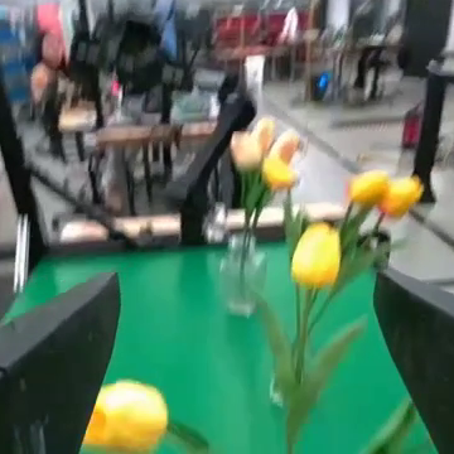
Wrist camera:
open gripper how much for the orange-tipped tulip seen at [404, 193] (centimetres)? 3.1 centimetres
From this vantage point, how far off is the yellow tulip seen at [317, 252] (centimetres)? 28.9 centimetres
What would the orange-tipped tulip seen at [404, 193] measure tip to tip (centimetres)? 4.6 centimetres
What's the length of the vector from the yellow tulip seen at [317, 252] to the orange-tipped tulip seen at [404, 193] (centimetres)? 16.3 centimetres
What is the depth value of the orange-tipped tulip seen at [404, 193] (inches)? 15.6 inches
